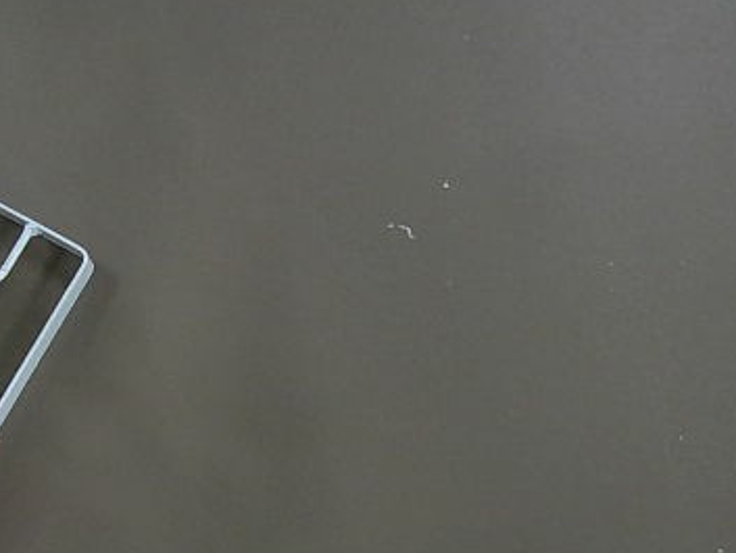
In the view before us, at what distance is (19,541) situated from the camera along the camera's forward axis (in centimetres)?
35.6

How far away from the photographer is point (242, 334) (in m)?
0.39

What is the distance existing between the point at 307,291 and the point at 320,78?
93 millimetres

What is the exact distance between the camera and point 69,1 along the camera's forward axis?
1.349 ft

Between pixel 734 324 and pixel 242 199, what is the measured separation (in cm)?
20.8

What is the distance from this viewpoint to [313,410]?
0.38m

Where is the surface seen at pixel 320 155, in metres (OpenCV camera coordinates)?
(-0.020, -0.050, 0.408)

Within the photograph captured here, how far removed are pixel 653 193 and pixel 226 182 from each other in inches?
7.04

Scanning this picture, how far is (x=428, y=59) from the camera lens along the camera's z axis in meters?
0.42

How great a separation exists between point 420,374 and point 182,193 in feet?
0.40

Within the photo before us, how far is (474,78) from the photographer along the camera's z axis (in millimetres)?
424

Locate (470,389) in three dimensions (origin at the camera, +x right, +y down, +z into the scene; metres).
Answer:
(0.041, 0.045, 0.391)

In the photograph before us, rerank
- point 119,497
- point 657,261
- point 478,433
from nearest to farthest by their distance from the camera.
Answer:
point 119,497
point 478,433
point 657,261

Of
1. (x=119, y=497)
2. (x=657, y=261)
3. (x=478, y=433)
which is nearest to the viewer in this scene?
(x=119, y=497)

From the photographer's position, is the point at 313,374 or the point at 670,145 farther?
the point at 670,145

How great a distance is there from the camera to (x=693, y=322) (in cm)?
40.9

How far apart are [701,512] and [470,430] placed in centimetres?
9.6

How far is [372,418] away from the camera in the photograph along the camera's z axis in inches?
15.11

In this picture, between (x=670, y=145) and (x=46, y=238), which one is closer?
(x=46, y=238)

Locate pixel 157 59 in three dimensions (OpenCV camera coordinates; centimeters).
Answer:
(-8.9, -9.2, 41.0)

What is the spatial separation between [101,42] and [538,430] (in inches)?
9.54

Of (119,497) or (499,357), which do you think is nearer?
(119,497)

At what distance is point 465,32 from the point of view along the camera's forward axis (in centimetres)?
42.9
